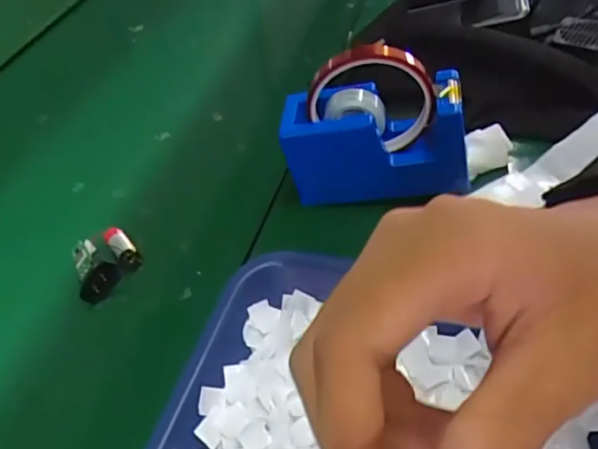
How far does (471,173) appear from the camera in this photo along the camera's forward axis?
417 millimetres

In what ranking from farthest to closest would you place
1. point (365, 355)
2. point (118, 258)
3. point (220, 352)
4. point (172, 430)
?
point (118, 258) → point (220, 352) → point (172, 430) → point (365, 355)

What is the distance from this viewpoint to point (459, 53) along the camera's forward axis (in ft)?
1.501

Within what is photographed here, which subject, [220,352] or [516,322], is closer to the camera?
[516,322]

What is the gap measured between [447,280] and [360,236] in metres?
0.316

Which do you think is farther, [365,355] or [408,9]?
[408,9]

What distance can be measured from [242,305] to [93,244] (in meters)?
0.143

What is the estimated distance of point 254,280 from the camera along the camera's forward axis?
0.344m

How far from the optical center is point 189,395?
0.289 m

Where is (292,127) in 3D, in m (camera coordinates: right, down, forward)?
(-0.005, -0.070, 0.377)

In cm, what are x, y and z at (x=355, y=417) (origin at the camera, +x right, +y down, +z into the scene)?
(1.3, 4.4, 12.0)

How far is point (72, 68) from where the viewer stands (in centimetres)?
58.2

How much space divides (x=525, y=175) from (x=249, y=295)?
24.2 cm

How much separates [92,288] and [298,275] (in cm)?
15.4

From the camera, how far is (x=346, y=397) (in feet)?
0.397

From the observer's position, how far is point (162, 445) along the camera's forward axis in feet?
0.892

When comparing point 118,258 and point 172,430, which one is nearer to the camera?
point 172,430

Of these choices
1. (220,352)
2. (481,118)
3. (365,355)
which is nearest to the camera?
(365,355)

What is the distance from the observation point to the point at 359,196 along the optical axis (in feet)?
1.352

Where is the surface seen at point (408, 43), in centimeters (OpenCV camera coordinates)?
(9.6, -15.9, 46.1)

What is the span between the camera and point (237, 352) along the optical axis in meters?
0.324

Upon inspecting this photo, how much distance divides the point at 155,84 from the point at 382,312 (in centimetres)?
59.0

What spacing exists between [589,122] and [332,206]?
21.2cm
